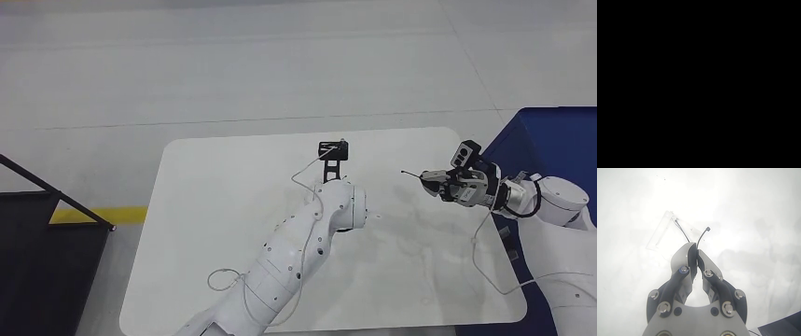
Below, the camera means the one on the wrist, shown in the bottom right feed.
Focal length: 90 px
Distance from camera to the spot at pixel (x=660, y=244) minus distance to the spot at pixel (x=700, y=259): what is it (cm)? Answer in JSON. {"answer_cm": 10.8}
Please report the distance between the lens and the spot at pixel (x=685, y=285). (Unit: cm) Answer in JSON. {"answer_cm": 8.3}
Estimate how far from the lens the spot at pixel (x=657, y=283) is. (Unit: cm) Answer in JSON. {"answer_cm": 23.5}
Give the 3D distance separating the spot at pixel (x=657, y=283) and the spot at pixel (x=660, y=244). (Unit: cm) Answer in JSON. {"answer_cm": 11.0}
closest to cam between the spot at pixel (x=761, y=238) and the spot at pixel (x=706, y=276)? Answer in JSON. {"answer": "spot at pixel (x=706, y=276)"}
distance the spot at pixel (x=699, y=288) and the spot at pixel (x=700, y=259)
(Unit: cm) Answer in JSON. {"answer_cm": 16.4}
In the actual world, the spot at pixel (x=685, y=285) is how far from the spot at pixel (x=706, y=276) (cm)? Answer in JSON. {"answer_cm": 2.2}
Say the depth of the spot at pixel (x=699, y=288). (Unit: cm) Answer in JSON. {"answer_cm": 24.8}
